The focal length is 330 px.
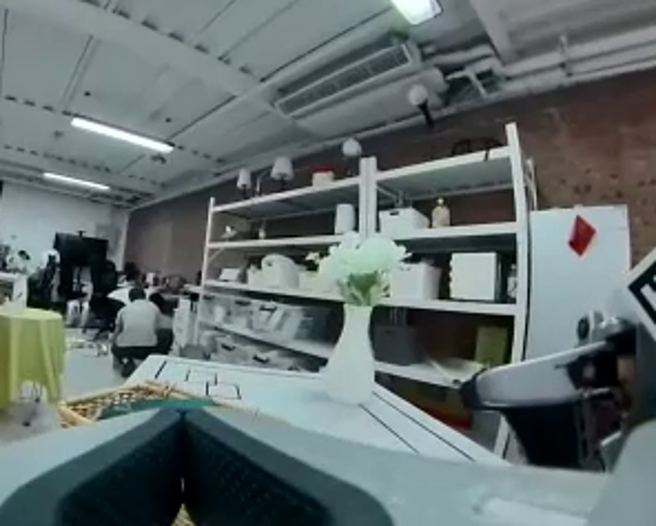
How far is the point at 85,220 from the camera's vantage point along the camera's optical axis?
443.8 cm

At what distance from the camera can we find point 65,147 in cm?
376.4

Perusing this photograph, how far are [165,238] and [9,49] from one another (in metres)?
3.774

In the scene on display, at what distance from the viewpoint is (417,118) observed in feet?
10.209

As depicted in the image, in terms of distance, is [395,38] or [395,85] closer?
[395,38]

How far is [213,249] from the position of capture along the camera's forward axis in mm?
4012

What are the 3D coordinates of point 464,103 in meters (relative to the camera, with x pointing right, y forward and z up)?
(1.183, 2.747, 1.249)

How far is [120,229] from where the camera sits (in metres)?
4.972

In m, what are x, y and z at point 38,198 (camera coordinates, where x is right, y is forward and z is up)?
(-4.311, 3.732, 1.014)

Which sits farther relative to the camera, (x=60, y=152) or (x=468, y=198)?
(x=60, y=152)

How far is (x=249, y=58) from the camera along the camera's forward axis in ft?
8.557

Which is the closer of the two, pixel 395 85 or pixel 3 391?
pixel 3 391

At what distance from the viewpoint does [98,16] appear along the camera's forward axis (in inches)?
66.11

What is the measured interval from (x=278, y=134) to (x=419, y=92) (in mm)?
2053

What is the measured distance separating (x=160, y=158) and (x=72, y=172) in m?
1.830

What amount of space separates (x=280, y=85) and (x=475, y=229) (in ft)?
7.107

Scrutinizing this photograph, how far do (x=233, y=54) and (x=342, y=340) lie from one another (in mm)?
2734

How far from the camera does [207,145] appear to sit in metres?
4.227

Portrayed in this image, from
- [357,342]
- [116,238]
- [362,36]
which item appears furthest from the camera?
[116,238]

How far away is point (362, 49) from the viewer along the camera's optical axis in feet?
8.377

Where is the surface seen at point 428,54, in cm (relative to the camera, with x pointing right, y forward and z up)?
(90.9, 257.1, 159.9)

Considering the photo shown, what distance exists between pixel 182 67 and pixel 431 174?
2.086 m

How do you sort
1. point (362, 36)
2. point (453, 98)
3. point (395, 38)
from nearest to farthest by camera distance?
point (395, 38) → point (362, 36) → point (453, 98)
